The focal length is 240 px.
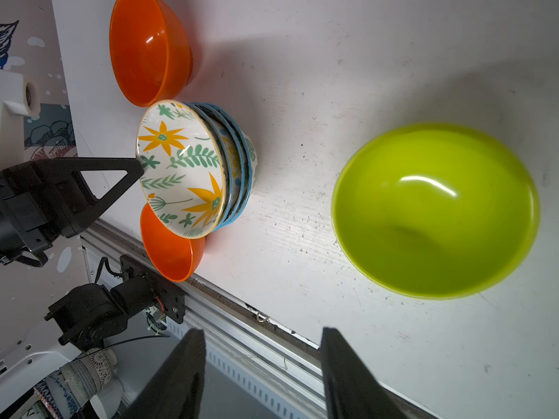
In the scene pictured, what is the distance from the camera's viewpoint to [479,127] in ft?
0.594

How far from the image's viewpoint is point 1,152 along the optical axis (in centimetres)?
17.5

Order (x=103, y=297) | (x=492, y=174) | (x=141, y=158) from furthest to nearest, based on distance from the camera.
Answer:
1. (x=103, y=297)
2. (x=141, y=158)
3. (x=492, y=174)

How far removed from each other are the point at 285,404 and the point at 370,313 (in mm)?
212

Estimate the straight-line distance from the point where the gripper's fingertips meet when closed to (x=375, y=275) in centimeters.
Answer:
12.0

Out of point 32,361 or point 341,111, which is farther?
point 32,361

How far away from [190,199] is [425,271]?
22.7 centimetres

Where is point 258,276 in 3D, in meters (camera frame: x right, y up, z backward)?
(-0.030, -0.085, -0.319)

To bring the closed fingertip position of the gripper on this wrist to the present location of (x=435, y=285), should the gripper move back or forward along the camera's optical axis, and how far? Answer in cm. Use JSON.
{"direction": "forward", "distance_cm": 7.8}

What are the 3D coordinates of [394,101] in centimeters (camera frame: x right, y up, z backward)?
(9.3, 8.2, -20.0)

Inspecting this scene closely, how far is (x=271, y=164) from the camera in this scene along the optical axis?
267mm

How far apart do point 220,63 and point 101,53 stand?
260 millimetres

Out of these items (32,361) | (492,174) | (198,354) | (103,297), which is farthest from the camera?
(103,297)

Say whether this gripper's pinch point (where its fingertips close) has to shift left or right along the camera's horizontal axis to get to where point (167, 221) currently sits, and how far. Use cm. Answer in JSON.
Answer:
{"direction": "left", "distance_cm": 11.1}

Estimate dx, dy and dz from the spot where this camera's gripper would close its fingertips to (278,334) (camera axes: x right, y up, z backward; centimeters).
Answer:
(0.5, -11.6, -24.1)

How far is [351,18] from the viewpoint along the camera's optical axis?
0.199m

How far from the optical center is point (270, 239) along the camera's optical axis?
0.294m

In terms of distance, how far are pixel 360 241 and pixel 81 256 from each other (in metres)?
0.731

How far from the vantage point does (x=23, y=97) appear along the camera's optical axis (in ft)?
0.580

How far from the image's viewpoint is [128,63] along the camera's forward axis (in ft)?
0.890

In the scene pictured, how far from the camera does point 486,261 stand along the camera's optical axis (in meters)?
0.162

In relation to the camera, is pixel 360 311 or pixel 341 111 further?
pixel 360 311

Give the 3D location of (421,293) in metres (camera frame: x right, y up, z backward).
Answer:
(0.098, -0.054, -0.172)

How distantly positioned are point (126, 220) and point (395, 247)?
0.474 m

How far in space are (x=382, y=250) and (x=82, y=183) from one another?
271mm

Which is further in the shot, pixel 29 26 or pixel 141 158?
pixel 29 26

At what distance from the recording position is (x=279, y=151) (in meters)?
0.259
